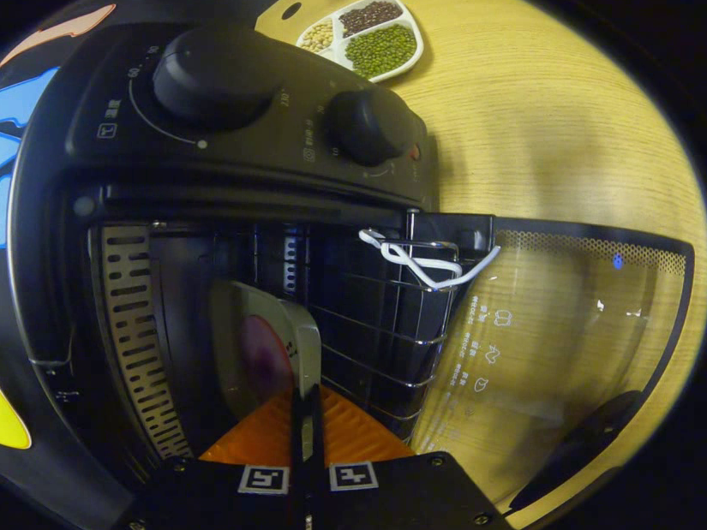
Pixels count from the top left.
Measured from the camera, the surface at (x=506, y=290) is 5.4 inches away.
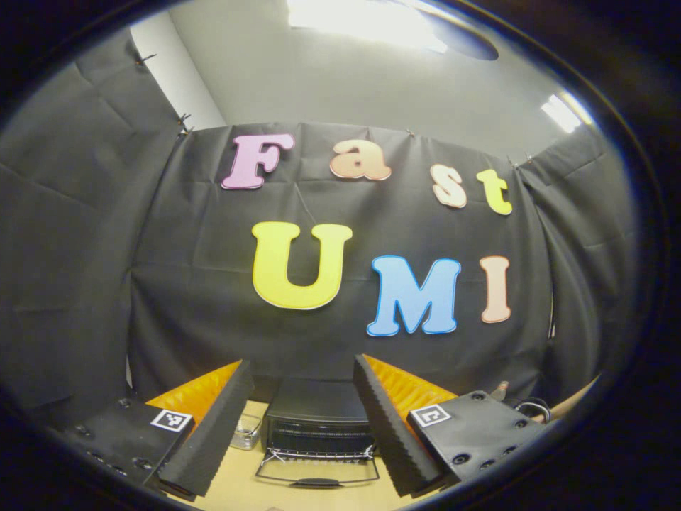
Measured from the camera, the surface at (x=466, y=199) is 35.2 inches away.
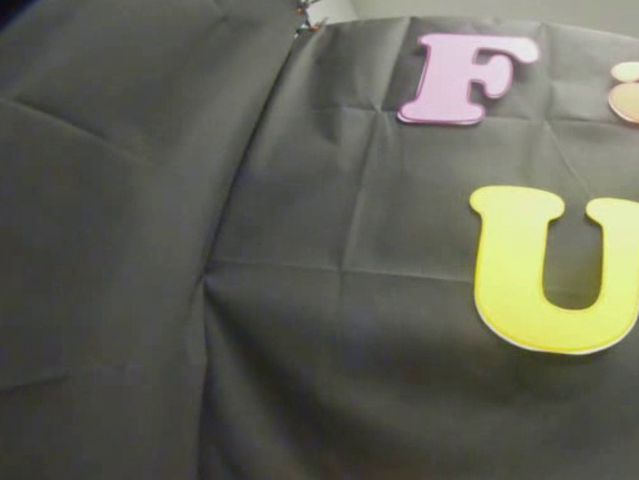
Measured from the camera, the surface at (x=429, y=261) is 26.7 inches away.
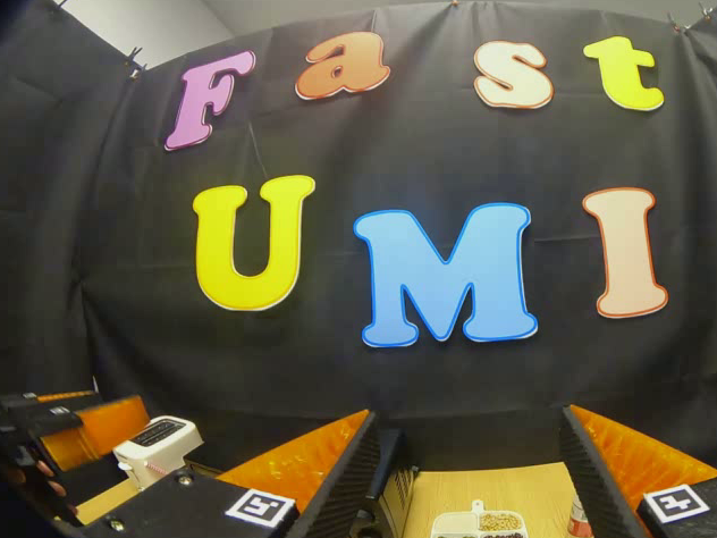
Measured from the camera, the surface at (x=352, y=146) is 28.6 inches away.
